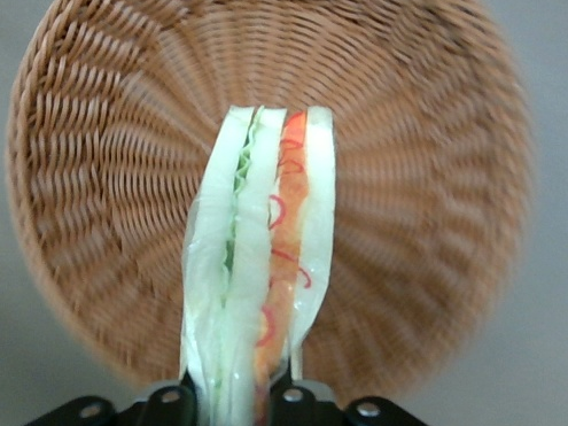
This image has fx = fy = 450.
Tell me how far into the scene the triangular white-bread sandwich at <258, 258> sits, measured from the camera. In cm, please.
The range from the camera to the triangular white-bread sandwich at <258, 258> is 14.1cm.
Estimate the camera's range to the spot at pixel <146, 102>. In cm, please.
Measured from the camera, the spot at pixel <146, 102> is 28.8cm away.
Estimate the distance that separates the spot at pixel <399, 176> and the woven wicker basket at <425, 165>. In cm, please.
The distance separating the spot at pixel <399, 176> and the woven wicker basket at <425, 165> is roughly 1.6cm.
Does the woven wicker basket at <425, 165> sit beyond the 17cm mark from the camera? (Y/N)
Y
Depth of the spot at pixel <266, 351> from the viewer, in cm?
The range from the camera to the spot at pixel <266, 351> is 12.9cm.
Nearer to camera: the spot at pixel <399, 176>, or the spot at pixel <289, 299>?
Of the spot at pixel <289, 299> and the spot at pixel <399, 176>, the one nearer the lens is the spot at pixel <289, 299>.
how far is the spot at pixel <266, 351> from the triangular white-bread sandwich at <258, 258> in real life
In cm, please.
The vector from the triangular white-bread sandwich at <258, 258> to the spot at pixel <266, 351> has a length of 2.9cm.
